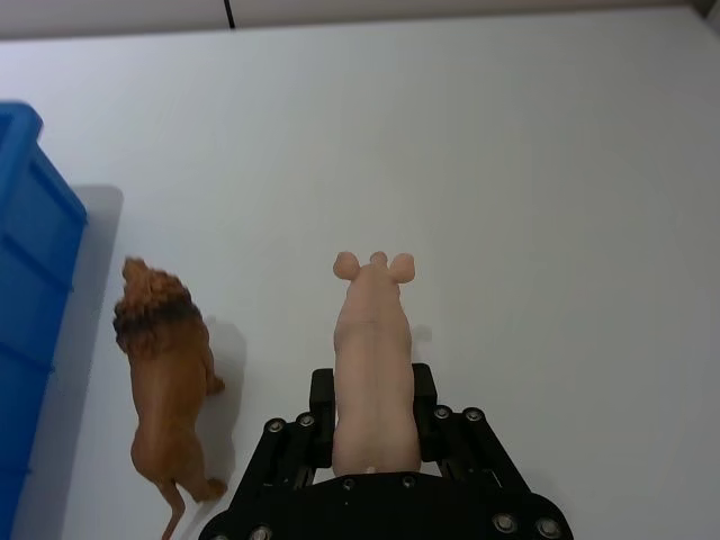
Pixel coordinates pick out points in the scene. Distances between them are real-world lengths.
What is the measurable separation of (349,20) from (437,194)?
0.206 m

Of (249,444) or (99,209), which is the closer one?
(249,444)

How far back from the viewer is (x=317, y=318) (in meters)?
0.237

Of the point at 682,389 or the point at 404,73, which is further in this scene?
the point at 404,73

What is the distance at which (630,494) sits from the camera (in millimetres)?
193

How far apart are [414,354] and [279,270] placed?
8.9 cm

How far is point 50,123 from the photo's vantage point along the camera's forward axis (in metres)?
0.320

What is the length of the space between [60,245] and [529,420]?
260 mm

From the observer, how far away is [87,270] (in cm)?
25.1

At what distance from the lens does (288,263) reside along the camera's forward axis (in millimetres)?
256

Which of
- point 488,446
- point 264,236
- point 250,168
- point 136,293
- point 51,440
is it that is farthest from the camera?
point 250,168

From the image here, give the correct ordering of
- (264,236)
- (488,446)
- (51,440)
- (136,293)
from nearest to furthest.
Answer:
(488,446), (136,293), (51,440), (264,236)

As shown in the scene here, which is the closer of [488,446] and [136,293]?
[488,446]

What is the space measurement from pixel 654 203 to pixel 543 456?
181 millimetres

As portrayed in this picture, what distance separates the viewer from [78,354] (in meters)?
0.224

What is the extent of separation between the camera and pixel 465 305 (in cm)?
24.2

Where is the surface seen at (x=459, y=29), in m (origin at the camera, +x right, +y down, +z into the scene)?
(0.086, -0.205, 0.375)

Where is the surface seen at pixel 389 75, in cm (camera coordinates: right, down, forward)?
(2.4, -15.2, 34.5)

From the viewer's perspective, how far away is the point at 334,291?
24.6 centimetres

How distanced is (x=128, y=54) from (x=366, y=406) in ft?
1.203

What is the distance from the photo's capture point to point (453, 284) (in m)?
0.249

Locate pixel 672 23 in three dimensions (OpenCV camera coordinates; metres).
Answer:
(0.269, -0.213, 0.378)

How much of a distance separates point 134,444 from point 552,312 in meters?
0.207
